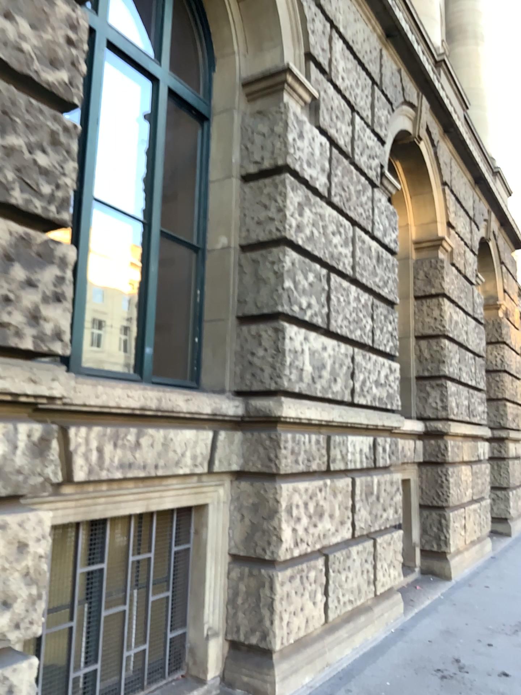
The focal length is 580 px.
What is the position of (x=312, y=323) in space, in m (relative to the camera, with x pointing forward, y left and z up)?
(4.06, -0.37, 0.12)

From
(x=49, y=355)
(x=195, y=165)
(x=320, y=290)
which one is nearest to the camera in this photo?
(x=49, y=355)

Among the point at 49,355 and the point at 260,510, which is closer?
the point at 49,355

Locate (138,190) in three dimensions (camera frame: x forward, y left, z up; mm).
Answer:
(3666, 761, 943)

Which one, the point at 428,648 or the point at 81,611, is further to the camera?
the point at 428,648

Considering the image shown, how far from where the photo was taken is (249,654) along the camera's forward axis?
11.6 feet

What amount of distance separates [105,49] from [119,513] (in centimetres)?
255

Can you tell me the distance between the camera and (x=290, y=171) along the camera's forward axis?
405 cm

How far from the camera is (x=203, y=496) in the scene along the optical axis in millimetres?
3441

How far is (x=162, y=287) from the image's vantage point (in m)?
3.83

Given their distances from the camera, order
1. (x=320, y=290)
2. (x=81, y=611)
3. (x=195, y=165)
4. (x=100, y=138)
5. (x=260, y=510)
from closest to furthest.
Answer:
(x=81, y=611) → (x=100, y=138) → (x=260, y=510) → (x=320, y=290) → (x=195, y=165)

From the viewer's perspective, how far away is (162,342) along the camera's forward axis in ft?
12.5

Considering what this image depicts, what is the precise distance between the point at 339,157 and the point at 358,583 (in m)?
3.40

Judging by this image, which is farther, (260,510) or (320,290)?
(320,290)

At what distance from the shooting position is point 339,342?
4395 mm

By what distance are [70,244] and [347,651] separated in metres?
3.44

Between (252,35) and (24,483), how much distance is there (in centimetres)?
351

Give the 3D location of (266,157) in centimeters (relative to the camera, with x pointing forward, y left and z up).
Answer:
(400, -4, 125)

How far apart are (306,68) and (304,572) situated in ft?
11.8

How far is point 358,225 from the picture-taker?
16.1ft

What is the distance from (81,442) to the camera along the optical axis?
268 cm

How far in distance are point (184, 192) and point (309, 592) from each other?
302 cm

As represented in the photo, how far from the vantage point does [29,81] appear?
86.1 inches
